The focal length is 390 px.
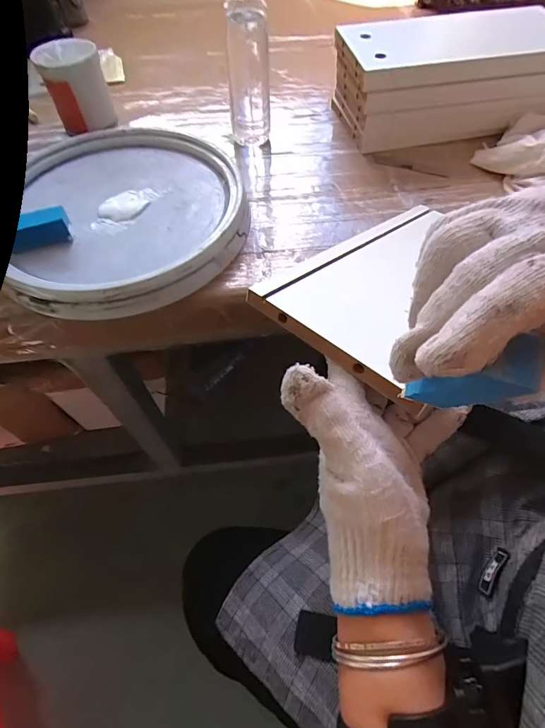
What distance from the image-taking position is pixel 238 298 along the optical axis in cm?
41.7

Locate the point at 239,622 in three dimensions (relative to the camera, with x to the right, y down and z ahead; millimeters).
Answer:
(-32, 249, 380)

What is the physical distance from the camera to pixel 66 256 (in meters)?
0.416

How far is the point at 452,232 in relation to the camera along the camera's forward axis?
0.551 ft

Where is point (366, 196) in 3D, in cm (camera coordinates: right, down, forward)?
(11.9, -21.1, 49.9)

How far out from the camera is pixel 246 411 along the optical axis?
122.6 centimetres

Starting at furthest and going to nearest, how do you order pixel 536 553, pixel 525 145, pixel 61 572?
1. pixel 61 572
2. pixel 525 145
3. pixel 536 553

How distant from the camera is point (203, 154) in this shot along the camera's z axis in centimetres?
51.6

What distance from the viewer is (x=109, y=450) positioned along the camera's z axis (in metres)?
1.261

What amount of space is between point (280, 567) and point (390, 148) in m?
0.557

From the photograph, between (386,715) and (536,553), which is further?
(536,553)

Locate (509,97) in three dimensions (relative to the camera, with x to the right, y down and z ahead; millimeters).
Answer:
(318, -357, 530)

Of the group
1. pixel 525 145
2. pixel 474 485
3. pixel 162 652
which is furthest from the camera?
pixel 162 652

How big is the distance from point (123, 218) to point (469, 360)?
0.428 meters

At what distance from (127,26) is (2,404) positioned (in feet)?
3.170

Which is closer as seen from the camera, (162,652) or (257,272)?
(257,272)

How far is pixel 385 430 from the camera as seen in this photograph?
24.5cm

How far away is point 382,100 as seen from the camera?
506 millimetres

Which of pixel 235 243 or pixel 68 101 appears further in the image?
pixel 68 101

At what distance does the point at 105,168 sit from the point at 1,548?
3.340 feet

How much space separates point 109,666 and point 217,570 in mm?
620

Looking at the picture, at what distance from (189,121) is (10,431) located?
96.9cm

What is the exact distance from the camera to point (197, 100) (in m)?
0.661
